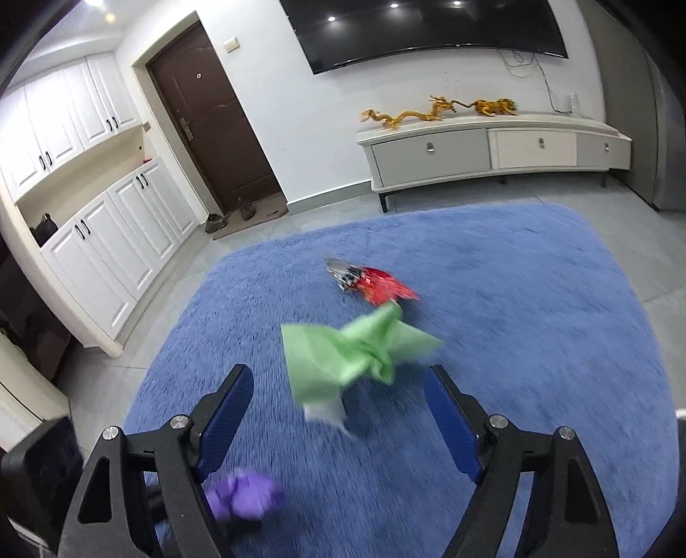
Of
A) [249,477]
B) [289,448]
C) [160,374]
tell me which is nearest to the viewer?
[249,477]

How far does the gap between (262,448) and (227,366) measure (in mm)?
104

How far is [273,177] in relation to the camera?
2.095 metres

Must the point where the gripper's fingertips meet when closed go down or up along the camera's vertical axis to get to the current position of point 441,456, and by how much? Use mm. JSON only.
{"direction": "down", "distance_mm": 60}

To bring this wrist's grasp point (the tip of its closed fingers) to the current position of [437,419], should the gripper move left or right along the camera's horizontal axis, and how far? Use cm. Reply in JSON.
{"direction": "right", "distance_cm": 3.9}

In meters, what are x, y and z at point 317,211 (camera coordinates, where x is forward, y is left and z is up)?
(1.624, 0.133, 0.557)

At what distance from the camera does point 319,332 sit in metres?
0.147

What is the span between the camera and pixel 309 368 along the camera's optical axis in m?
0.139

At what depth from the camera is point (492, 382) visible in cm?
15.0

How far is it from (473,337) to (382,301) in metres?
0.082

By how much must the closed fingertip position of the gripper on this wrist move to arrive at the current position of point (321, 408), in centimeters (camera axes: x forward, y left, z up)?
(2.5, 1.2, -3.2)

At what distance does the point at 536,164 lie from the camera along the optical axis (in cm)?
96.4

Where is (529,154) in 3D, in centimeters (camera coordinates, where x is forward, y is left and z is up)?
(93.7, -98.3, 74.3)

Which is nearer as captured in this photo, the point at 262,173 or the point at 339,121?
the point at 339,121

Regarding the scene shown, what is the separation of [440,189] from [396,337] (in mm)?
1453

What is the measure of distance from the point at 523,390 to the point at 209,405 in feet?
0.588

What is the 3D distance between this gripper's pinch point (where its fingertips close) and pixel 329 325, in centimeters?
11.4

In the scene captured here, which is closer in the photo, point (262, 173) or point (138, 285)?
point (138, 285)

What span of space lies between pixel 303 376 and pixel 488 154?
1378mm

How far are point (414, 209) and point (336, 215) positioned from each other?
0.462m

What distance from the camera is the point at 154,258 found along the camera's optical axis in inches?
67.38

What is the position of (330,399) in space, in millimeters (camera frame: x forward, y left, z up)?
(151, 5, -61)

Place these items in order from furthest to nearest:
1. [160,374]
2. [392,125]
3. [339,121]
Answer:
[339,121], [392,125], [160,374]

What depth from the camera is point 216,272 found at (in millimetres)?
411

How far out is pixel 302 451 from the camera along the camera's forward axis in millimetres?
163

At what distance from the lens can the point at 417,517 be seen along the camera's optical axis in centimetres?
10.8

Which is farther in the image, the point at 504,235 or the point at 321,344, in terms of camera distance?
the point at 504,235
